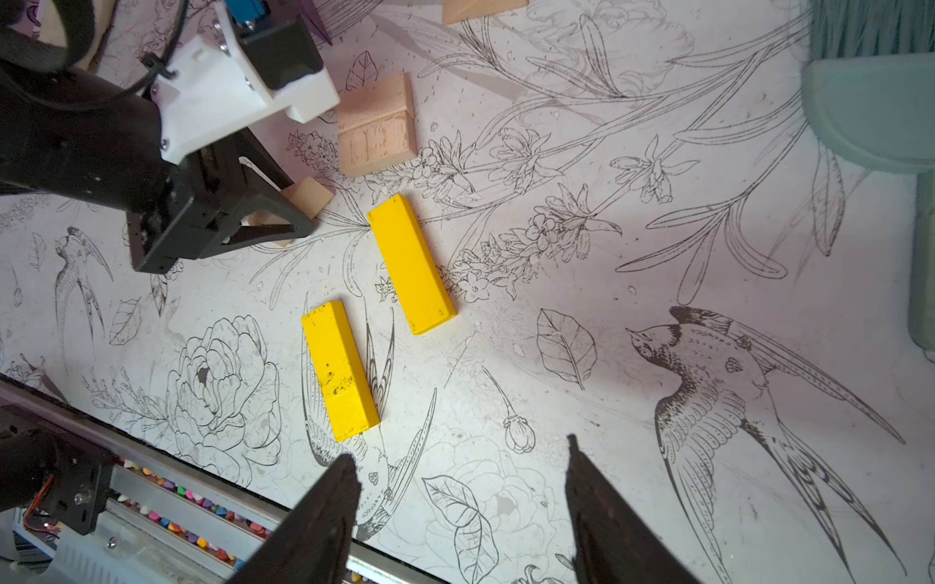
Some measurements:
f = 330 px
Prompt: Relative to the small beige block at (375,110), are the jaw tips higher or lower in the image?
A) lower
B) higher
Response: A)

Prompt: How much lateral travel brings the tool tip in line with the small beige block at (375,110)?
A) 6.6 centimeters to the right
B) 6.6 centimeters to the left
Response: B)

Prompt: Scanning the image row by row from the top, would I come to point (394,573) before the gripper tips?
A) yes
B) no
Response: B)

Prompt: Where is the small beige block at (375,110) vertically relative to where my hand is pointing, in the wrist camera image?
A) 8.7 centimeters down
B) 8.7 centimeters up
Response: B)

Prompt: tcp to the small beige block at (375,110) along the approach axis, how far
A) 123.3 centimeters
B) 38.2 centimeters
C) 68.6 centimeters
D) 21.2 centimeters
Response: D)

